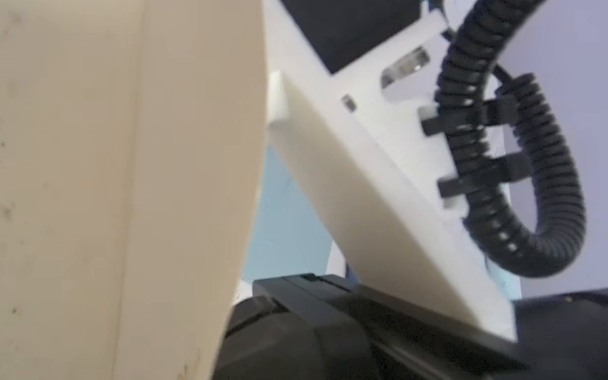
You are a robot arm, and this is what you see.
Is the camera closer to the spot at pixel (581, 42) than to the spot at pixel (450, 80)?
no
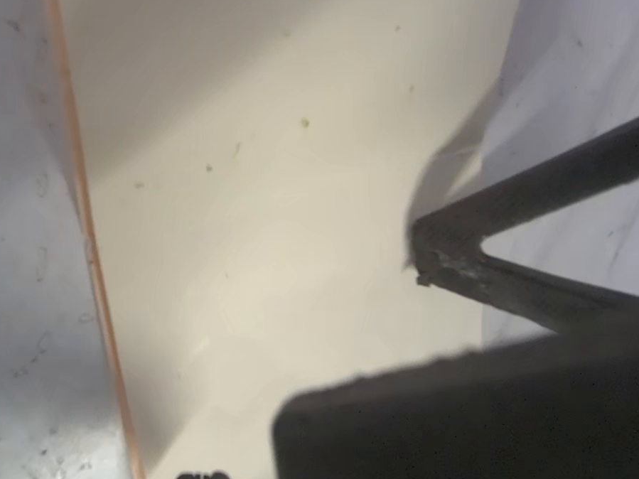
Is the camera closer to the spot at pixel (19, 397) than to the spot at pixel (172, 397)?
yes
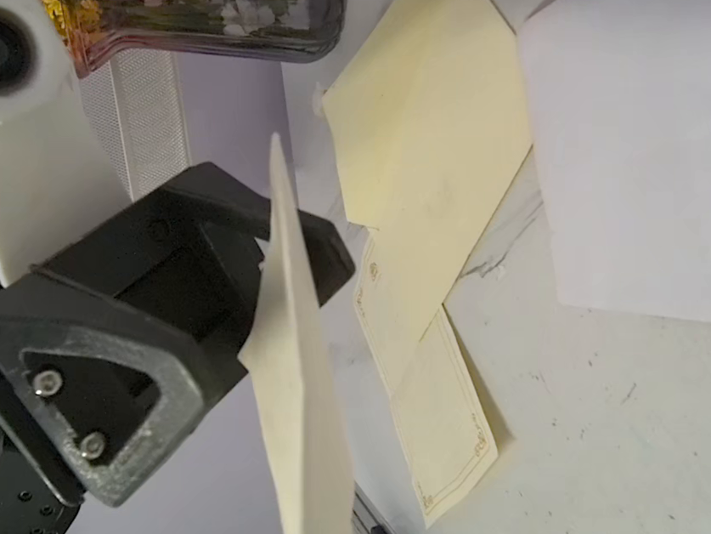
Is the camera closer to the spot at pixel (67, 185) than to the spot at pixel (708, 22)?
yes
